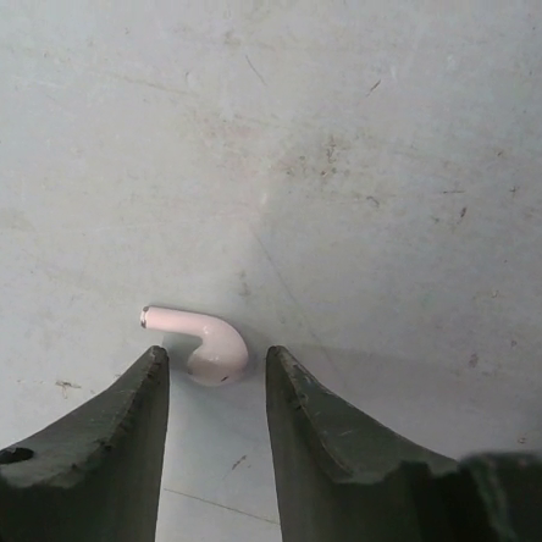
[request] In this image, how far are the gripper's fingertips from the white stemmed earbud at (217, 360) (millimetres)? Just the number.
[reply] 3
